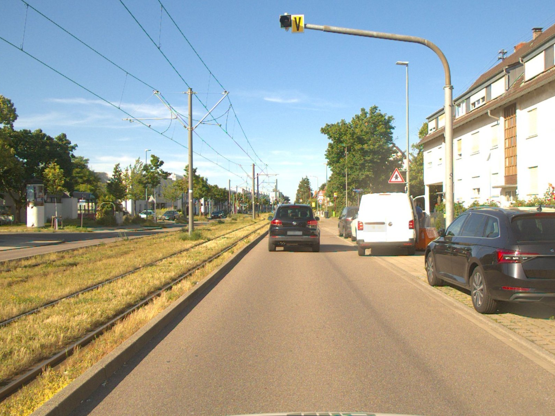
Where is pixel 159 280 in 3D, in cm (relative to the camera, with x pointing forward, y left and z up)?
(1183, 246, -144)

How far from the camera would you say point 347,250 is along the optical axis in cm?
2030

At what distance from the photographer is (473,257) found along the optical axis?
817 centimetres

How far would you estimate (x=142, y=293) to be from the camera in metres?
10.3

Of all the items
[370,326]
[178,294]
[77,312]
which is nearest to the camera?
[370,326]

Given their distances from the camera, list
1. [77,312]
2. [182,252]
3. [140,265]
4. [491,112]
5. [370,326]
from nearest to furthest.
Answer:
[370,326] < [77,312] < [140,265] < [182,252] < [491,112]

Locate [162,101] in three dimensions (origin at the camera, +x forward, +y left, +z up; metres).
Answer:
(28.21, 5.72, 5.09)

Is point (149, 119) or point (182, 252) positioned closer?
point (182, 252)

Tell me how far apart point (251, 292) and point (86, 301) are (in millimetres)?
2772

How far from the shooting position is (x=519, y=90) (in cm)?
2852

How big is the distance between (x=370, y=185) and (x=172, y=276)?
57.2 metres

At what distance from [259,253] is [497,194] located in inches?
775

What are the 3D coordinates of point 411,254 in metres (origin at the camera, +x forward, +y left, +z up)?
(17.60, -4.26, -1.42)

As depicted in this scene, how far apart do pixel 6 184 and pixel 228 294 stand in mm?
52312

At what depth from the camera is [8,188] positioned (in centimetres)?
5592

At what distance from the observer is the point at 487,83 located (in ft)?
113

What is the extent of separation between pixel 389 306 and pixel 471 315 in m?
1.26

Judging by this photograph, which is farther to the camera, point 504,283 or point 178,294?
point 178,294

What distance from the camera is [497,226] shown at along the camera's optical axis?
7.79 metres

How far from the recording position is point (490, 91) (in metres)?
33.9

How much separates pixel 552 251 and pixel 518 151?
2455cm

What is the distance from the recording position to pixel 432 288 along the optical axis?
10480mm

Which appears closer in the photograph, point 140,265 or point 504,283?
point 504,283
